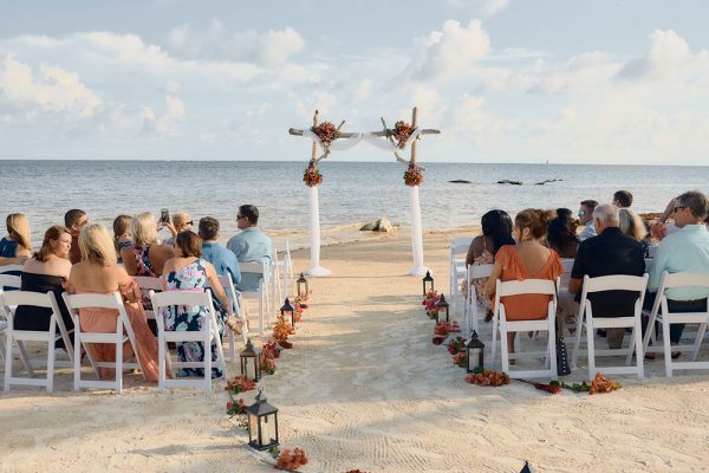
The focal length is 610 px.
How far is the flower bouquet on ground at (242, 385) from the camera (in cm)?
580.1
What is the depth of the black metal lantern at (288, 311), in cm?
807.8
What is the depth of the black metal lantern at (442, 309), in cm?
790.6
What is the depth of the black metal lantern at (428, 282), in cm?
979.3
